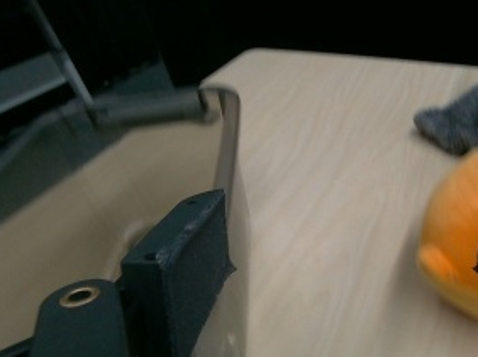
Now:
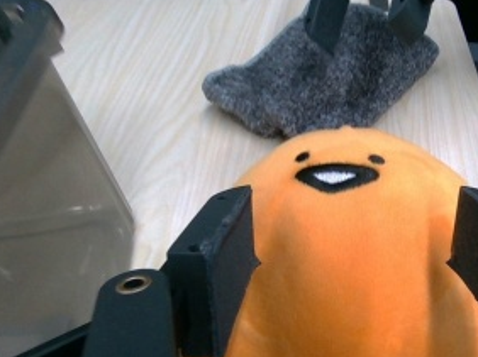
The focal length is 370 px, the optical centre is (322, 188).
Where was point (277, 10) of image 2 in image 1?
[458, 77]
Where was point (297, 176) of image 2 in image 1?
out of view
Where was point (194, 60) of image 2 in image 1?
[399, 102]
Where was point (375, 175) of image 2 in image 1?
out of view
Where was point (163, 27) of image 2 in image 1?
[376, 79]
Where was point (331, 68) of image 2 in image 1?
out of view
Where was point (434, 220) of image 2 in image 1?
out of view
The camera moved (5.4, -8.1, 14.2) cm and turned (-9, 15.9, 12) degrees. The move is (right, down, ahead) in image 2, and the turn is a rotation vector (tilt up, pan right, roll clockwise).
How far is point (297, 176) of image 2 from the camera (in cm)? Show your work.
In image 1: out of view, so can't triangulate
Depth: about 10.7 cm
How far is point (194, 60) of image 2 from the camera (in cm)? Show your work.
In image 1: (399, 102)
Lens distortion: small
Corrected for the turn = (399, 102) rotated by (9, -15.9, -12) degrees = (270, 35)
Disparity in x = 270 - 194 = 76 px
Pixels from centre = 270 - 322 = -52 px
Depth = (focal length * move right - pixels from centre * move ahead) / disparity = (370 * 5.4 - (-52) * 14.2) / 76 = (1998 - (-738.4)) / 76 = 2736.4 / 76 = 36.0 cm
